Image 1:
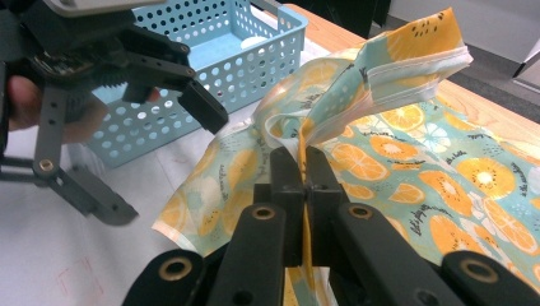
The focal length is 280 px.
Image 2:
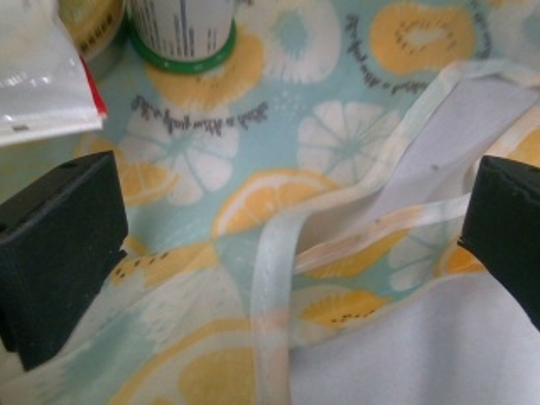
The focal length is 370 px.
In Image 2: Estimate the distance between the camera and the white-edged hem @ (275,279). 0.107m
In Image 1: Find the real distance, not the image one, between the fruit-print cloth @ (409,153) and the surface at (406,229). 0.095m
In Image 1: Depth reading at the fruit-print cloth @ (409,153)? 0.266m
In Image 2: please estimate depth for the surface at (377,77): 0.148m
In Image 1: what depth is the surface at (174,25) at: 0.443m
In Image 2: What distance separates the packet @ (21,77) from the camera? 0.083m
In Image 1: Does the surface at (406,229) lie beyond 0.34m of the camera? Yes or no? no
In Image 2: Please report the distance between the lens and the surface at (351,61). 0.149m
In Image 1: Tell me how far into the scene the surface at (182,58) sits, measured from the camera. 0.196m
